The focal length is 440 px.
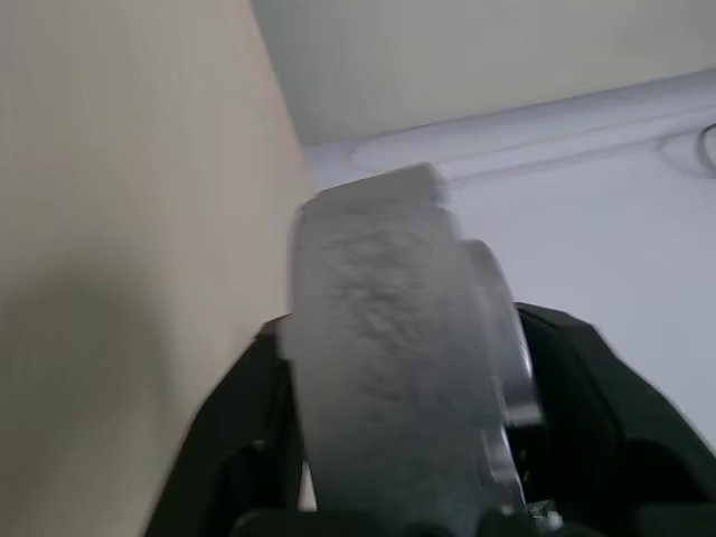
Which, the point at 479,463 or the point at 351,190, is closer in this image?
the point at 479,463

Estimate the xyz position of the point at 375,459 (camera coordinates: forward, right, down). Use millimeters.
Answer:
(63, 2, 27)

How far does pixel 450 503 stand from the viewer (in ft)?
0.198

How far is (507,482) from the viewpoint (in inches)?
2.37

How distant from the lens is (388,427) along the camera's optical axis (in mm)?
63

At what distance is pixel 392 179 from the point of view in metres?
0.086

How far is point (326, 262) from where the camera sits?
0.072 metres

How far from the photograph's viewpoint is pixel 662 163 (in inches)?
34.84

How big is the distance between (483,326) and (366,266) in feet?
0.066

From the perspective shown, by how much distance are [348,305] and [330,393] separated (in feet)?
0.043

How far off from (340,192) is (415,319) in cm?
3.3

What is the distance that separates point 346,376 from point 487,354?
2.1 centimetres

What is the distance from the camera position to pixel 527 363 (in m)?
0.070

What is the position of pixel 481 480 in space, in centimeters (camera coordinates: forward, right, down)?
(6.0, 1.7, 2.9)

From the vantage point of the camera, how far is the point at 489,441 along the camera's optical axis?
0.061m

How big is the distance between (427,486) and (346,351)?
22 millimetres

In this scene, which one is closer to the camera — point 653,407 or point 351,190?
point 653,407

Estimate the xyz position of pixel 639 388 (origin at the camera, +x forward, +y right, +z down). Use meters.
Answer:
(0.064, 0.041, 0.017)

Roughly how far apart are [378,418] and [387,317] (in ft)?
0.048

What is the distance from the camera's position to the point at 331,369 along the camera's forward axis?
0.216 feet
